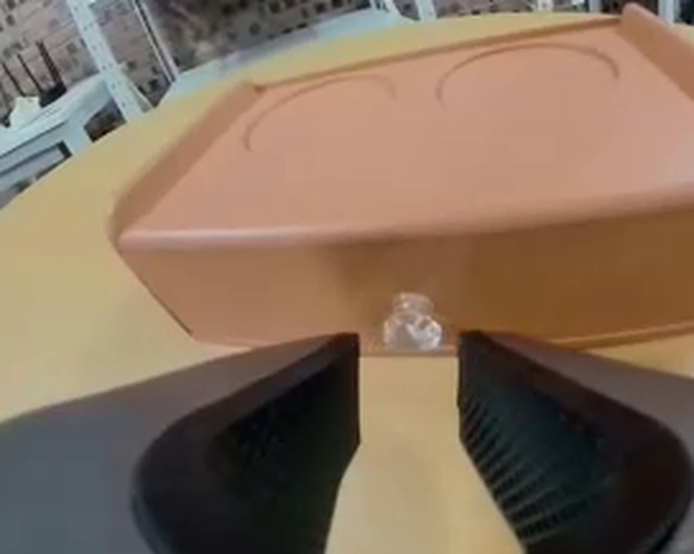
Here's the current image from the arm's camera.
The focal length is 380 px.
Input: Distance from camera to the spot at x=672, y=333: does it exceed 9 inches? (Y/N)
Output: N
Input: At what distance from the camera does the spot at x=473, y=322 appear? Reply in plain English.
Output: Along the camera's viewing axis, the spot at x=473, y=322 is 5.1 inches out.
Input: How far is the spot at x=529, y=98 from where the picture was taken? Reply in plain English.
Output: The distance from the camera to the spot at x=529, y=98 is 4.8 inches.
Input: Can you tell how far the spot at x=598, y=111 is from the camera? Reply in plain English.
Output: The camera sees the spot at x=598, y=111 at a depth of 4.1 inches.
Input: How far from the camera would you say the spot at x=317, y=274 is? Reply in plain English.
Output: The spot at x=317, y=274 has a depth from the camera of 5.0 inches.
